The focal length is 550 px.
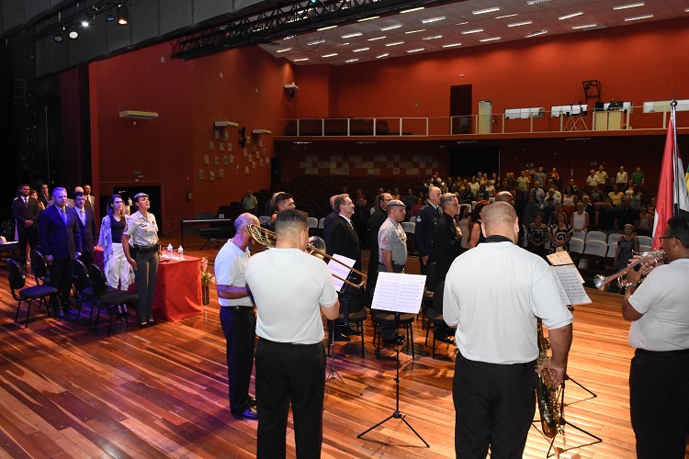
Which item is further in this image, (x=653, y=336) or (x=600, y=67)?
(x=600, y=67)

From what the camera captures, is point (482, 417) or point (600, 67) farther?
point (600, 67)

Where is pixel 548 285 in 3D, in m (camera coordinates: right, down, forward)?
(0.86, 0.24, 2.35)

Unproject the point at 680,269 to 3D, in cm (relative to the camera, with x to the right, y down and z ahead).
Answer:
(167, 20, 276)

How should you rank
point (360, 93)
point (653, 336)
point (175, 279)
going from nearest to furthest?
point (653, 336), point (175, 279), point (360, 93)

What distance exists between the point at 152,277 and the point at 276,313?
4.31m

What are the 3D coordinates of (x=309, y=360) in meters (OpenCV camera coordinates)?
(-0.17, 0.64, 2.72)

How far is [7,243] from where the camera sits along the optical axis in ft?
28.9

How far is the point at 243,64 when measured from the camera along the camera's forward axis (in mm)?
18906

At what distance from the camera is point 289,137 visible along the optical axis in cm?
2133

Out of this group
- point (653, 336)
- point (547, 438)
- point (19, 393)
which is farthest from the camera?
point (19, 393)

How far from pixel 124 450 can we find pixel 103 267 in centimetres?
444

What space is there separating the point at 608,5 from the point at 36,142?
15.8 meters

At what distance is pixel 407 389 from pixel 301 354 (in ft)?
7.23

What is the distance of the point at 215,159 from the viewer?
17297 mm

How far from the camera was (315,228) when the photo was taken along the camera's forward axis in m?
13.6

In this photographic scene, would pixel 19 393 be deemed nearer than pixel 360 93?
Yes

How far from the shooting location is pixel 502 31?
19203mm

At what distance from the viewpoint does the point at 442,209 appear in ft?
20.8

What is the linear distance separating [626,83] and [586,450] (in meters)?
18.3

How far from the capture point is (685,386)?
284 cm

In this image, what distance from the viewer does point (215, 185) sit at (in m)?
17.3

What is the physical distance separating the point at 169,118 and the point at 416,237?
441 inches
